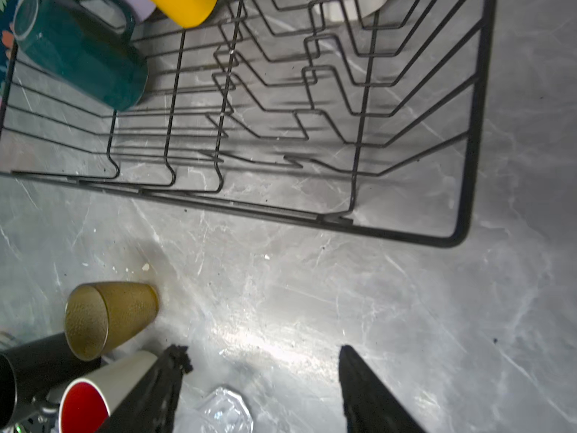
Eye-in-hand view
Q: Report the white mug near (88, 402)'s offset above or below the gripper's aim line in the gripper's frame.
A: Target offset 213 mm down.
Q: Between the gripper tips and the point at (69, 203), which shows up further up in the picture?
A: The point at (69, 203) is further up in the picture.
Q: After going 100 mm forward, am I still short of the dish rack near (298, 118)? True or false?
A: true
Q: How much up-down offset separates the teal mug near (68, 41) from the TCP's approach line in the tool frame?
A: Nudge it 122 mm up.
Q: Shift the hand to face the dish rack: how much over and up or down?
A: You'd go 48 mm to the right and 54 mm up.
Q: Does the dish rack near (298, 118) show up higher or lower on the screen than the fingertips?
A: The dish rack near (298, 118) is higher in the shot.
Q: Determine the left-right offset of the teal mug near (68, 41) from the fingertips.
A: Roughly 189 mm to the left.
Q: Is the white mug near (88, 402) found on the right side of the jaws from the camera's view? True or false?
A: false
